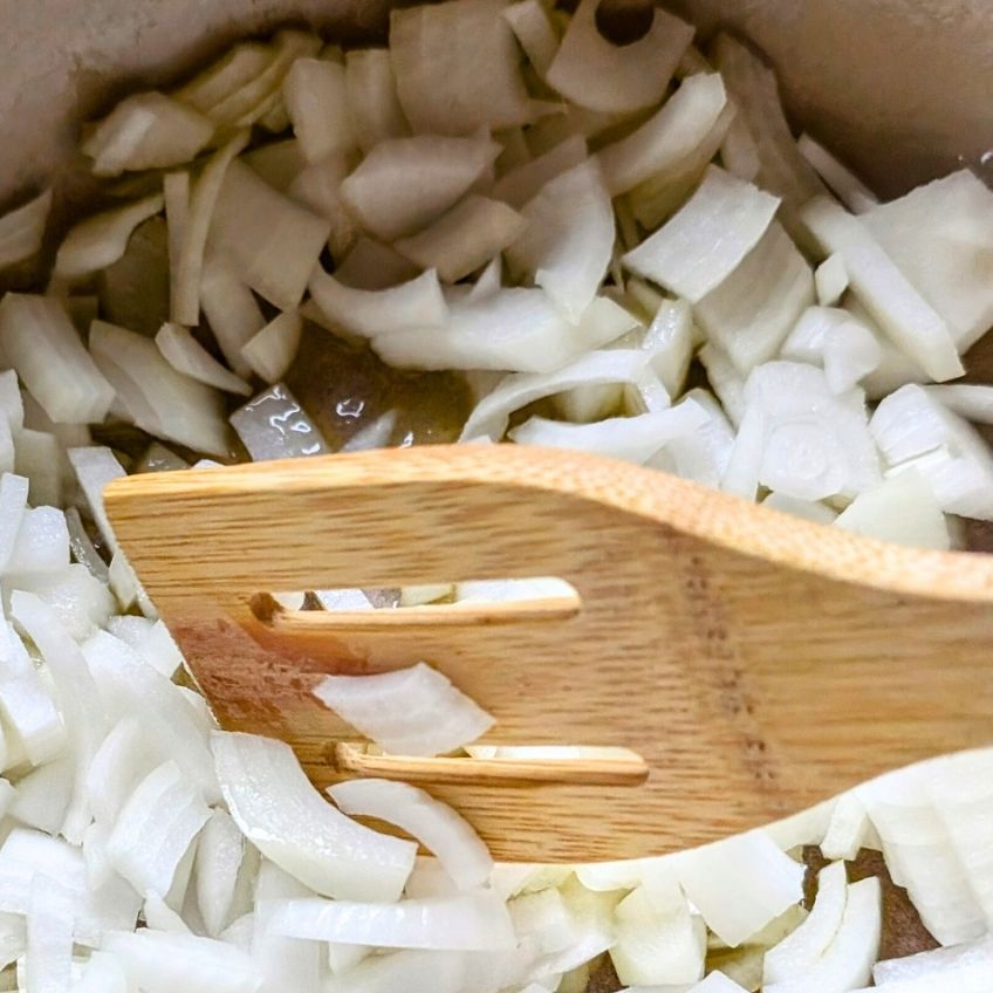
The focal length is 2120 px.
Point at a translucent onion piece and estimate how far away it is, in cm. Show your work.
Pixel: (395, 922)
Edge pixels: (257, 919), (509, 925)
Span in the image = √((509 - 257)² + (925 - 919)²) = 252 px
True span ≈ 3.6 cm
Depth = focal length · true span / span in the image = 2120 · 3.6 / 252 = 30.3 cm
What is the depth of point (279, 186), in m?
0.347
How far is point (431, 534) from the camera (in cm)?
25.9
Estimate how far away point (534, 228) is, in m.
0.340
